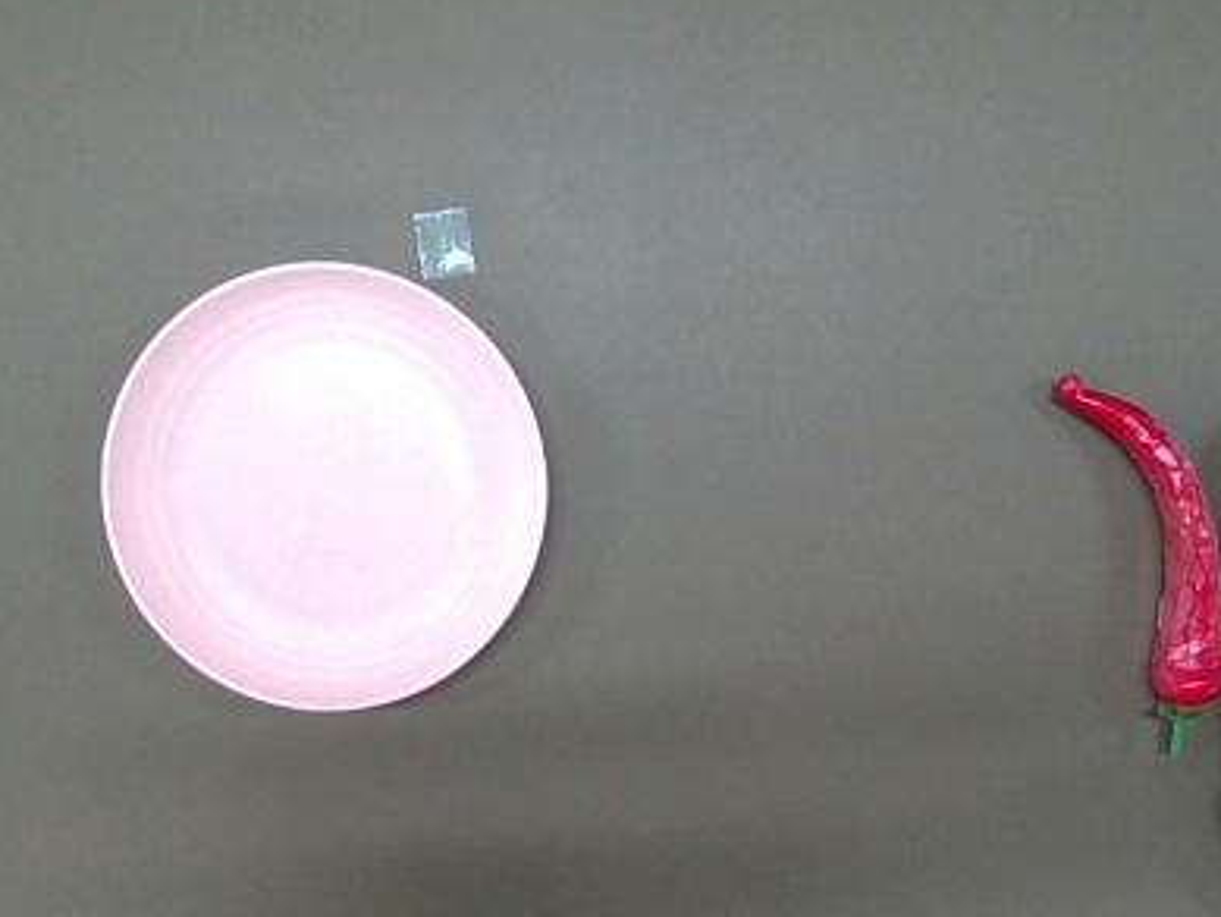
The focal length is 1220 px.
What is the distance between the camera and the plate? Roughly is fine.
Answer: 0.55 m
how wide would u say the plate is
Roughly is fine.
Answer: 0.20 m
